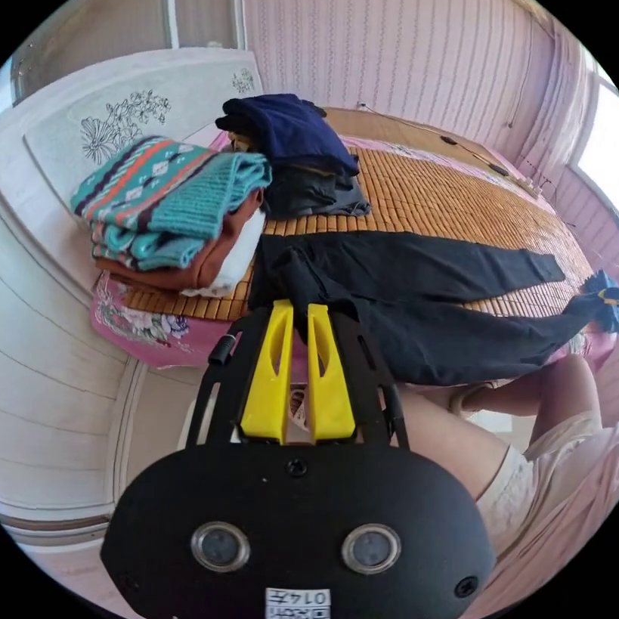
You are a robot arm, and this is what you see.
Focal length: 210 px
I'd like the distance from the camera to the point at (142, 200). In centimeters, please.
25.3
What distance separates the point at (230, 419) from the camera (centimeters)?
6.2
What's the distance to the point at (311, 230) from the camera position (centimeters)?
48.9
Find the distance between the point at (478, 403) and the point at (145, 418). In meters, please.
1.454
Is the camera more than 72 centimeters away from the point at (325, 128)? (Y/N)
N
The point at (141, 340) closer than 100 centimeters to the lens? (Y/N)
Y
